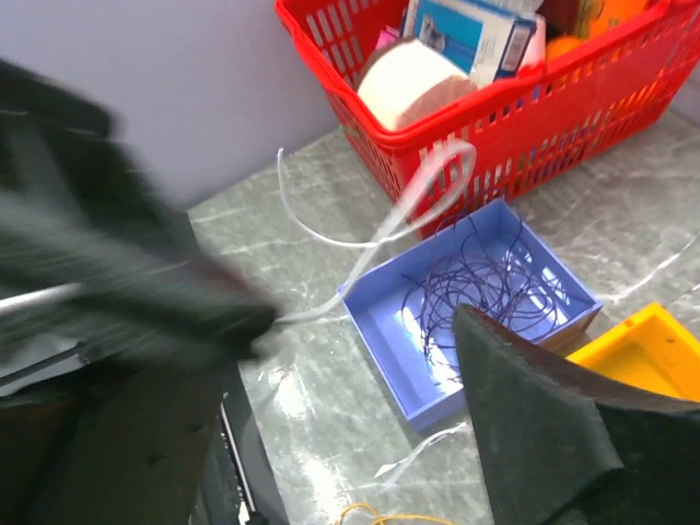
(1) How far do I need to slide sideways to line up with the blue bin located at x=392, y=343?
Solution: Right 4.5cm.
(2) The blue bin located at x=392, y=343 — how far ahead of the fingertips along the approach axis?
Solution: 17.5cm.
(3) Distance from the jaw tips to the yellow bin located at x=650, y=354 along the approach axis?
Solution: 12.8cm.
(4) Give me the side offset to the yellow bin located at x=650, y=354, measured from the fingertips.
Solution: Right 30.7cm.
